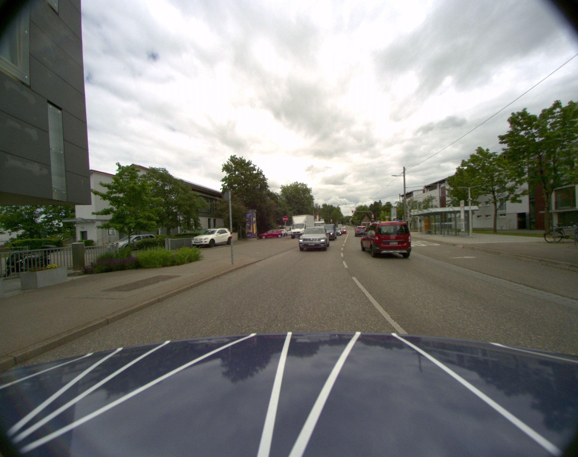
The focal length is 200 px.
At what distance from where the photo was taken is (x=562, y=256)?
7.64 metres

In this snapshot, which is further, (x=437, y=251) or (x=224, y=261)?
(x=437, y=251)

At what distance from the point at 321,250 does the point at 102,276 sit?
11566 mm

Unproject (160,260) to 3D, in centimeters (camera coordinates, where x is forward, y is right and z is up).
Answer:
(890, -568, -132)

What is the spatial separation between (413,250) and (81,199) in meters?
13.1

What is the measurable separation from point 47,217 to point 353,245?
56773mm

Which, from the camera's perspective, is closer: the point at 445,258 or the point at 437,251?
the point at 445,258

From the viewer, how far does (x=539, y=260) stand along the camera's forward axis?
7223mm

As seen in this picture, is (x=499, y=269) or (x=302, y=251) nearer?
(x=499, y=269)

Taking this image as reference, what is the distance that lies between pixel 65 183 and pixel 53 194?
0.62 metres

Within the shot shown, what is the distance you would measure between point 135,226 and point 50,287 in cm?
464

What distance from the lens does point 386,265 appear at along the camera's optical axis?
330 inches

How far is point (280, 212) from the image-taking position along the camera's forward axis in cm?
4507

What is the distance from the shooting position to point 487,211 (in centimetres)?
3440

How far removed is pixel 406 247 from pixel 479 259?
341 centimetres

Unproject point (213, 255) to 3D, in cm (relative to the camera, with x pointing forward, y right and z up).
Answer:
(1370, -519, -166)

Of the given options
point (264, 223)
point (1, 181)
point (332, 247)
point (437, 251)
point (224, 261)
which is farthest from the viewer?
point (264, 223)

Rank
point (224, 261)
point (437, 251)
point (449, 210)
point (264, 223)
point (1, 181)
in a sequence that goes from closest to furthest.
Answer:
point (1, 181) < point (224, 261) < point (437, 251) < point (449, 210) < point (264, 223)

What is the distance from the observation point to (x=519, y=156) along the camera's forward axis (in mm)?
18128

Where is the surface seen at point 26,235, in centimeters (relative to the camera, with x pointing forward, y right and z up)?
(3958, -5138, -85)

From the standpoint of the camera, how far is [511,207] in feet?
97.1

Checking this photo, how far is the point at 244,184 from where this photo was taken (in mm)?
33825

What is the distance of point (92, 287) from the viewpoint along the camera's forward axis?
6.37 m
